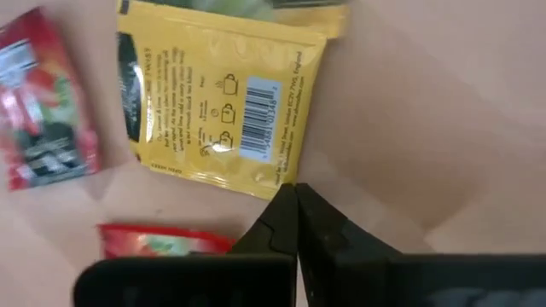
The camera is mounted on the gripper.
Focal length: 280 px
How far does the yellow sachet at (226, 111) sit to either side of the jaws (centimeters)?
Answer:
left 2.7
